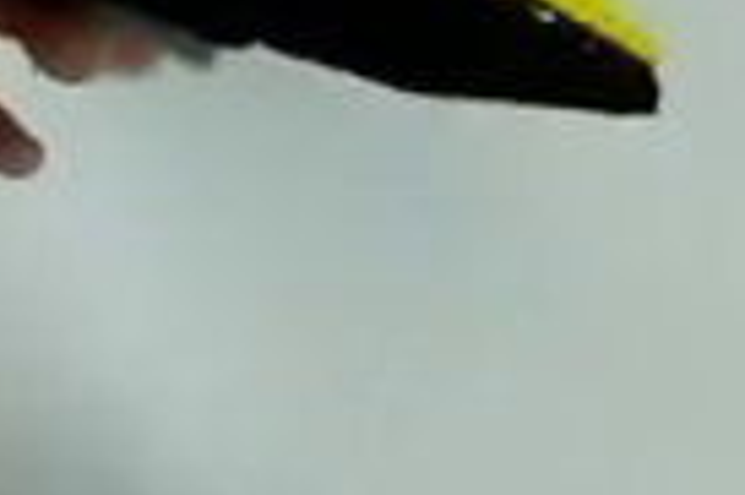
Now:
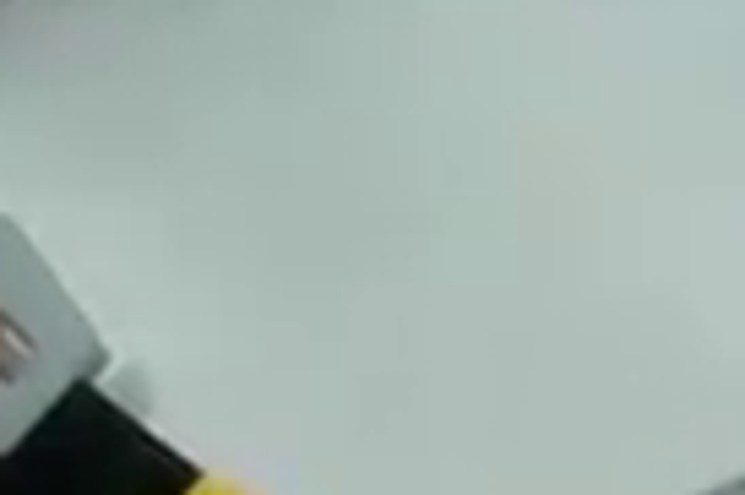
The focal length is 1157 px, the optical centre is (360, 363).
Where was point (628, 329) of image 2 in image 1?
[631, 448]
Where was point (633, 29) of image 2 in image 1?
[709, 175]
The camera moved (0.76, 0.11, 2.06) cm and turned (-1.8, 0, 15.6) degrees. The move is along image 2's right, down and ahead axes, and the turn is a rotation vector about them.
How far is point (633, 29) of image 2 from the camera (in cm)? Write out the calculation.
Match in image 1: (709, 175)
Lens distortion: too large to triangulate
Depth by eye ≈ 30.6 cm
